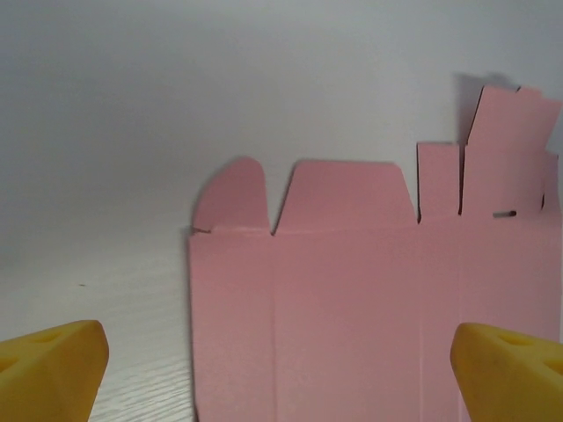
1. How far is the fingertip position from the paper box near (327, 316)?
9.8 cm.
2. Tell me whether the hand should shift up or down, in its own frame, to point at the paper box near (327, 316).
Down.
